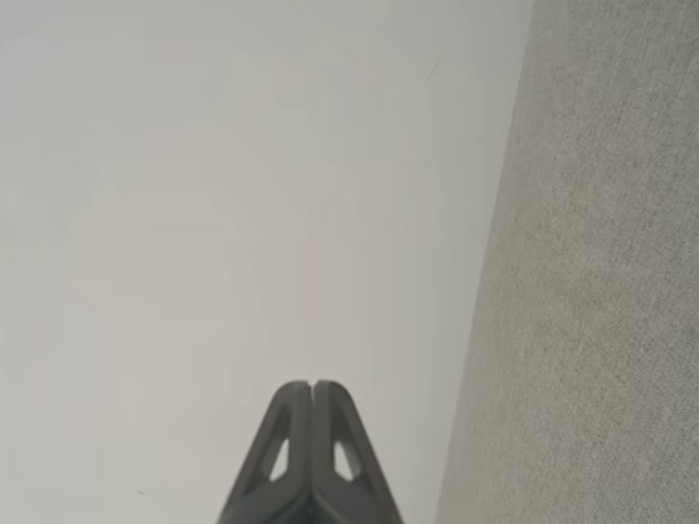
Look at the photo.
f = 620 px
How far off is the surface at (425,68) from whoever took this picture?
20.6 in

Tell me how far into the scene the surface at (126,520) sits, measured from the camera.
24.6 in

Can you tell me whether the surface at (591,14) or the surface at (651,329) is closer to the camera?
The surface at (651,329)

